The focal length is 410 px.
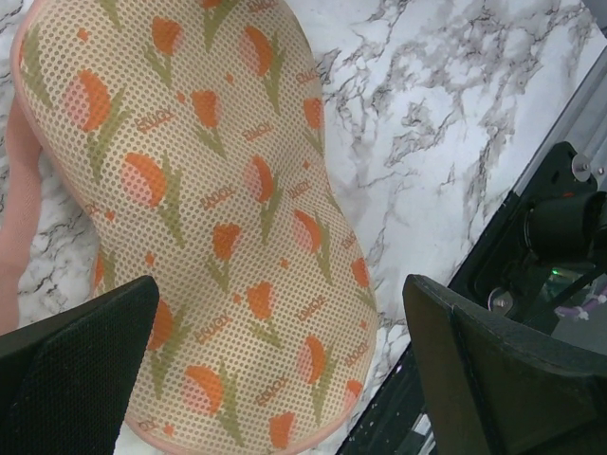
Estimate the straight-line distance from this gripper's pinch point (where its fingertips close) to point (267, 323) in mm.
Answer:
104

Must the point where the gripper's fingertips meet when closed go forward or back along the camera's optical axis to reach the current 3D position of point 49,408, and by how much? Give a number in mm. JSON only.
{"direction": "back", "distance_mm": 67}

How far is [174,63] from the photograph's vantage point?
0.23 metres

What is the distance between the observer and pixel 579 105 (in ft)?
1.46

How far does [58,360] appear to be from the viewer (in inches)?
3.33

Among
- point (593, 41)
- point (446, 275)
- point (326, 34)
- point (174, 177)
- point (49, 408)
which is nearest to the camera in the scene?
point (49, 408)

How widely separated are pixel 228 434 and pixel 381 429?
15.0cm

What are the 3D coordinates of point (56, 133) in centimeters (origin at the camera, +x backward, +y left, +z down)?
(-20.6, 12.5, -4.8)

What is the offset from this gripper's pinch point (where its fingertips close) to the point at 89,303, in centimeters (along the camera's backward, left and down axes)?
(3.9, 5.0, 0.0)

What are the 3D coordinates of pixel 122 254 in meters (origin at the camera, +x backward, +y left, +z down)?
(-0.212, 0.094, 0.014)

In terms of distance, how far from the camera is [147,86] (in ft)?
0.73

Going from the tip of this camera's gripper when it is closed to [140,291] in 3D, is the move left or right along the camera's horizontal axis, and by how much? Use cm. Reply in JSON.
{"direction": "left", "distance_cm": 4.3}

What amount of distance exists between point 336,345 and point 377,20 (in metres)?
0.27

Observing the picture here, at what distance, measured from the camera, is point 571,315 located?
414mm

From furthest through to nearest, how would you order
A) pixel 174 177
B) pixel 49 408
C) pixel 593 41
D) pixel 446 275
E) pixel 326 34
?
pixel 593 41
pixel 446 275
pixel 326 34
pixel 174 177
pixel 49 408

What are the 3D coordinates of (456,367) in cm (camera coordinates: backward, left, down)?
(-10.2, -3.8, 3.5)

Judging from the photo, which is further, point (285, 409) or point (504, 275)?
point (504, 275)

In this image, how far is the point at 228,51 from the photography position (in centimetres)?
25.1

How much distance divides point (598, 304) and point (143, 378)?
451 millimetres

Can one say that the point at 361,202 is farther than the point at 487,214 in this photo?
No

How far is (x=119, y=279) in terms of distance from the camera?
21.0 centimetres

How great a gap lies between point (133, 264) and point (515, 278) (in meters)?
0.34

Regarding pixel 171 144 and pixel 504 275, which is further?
pixel 504 275

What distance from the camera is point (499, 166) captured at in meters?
0.39

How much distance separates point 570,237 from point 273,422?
28.9 centimetres

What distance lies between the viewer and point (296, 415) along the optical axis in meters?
0.24

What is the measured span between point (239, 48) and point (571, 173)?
1.202 ft
